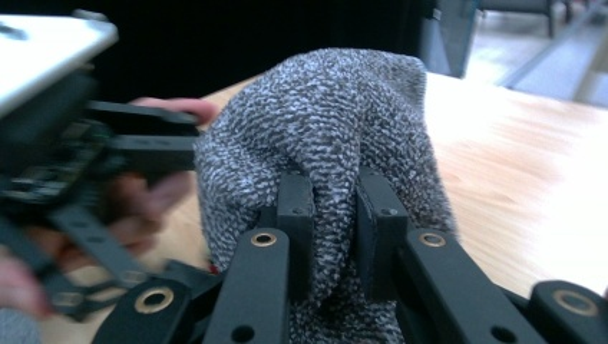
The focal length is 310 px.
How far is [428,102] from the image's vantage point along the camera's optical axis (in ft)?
1.485

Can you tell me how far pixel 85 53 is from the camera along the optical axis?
0.114 metres

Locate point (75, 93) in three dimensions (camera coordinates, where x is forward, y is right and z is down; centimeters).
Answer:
(12.8, -9.5, -3.2)

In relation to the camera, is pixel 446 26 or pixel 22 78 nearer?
pixel 22 78

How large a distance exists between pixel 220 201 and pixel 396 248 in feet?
0.164

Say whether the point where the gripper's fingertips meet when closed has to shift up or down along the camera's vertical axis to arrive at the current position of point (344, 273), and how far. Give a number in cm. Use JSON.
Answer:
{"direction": "down", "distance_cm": 2.3}

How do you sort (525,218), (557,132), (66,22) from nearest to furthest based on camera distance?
1. (66,22)
2. (525,218)
3. (557,132)

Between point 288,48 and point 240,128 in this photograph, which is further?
point 288,48

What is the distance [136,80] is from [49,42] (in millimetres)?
965

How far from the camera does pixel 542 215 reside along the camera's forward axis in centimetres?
26.8

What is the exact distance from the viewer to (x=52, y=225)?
0.446 feet

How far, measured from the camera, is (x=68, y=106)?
0.128 metres

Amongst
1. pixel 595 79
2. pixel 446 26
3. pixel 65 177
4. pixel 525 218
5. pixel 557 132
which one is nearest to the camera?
pixel 65 177

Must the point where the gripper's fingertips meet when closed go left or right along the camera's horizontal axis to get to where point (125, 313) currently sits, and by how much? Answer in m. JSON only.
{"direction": "left", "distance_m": 0.038}

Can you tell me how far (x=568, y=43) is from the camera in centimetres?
236.5

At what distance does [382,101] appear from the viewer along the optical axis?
0.100 metres

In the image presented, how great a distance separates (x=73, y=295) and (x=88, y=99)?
0.083 meters

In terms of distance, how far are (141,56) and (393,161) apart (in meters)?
1.040

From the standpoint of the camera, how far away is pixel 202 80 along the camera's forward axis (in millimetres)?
1114

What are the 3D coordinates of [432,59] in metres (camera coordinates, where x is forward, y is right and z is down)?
(1.693, 0.705, -0.613)

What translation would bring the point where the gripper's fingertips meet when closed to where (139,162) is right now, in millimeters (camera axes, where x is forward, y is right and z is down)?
(49, -94, -11)

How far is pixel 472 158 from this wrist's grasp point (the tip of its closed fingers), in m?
0.290

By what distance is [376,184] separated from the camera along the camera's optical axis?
0.088m

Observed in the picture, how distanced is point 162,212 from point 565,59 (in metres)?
2.814

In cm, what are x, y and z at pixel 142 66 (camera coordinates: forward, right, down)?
(94.8, -49.1, -32.2)

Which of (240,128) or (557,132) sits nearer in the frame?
(240,128)
